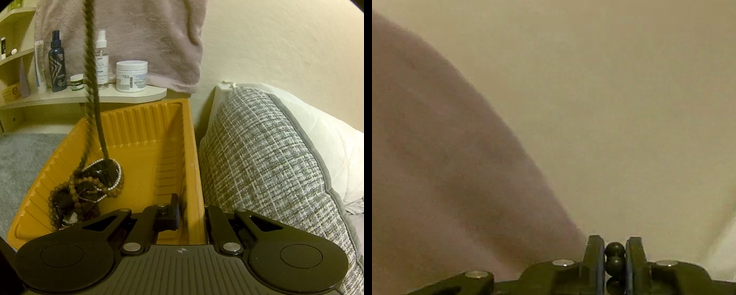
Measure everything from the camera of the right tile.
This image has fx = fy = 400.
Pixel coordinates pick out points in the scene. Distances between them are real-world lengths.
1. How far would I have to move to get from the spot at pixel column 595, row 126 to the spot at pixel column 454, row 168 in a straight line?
23.4 centimetres
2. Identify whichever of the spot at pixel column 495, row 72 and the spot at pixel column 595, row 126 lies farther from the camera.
the spot at pixel column 595, row 126
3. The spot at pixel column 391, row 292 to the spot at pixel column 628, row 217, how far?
33.8 centimetres
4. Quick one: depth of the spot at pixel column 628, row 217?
52.8 centimetres
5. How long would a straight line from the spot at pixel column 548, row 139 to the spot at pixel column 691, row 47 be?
38.8 centimetres
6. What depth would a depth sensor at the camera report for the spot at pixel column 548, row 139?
47.1 centimetres
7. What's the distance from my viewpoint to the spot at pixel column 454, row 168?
34.0 centimetres
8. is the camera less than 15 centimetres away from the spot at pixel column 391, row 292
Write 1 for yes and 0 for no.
0
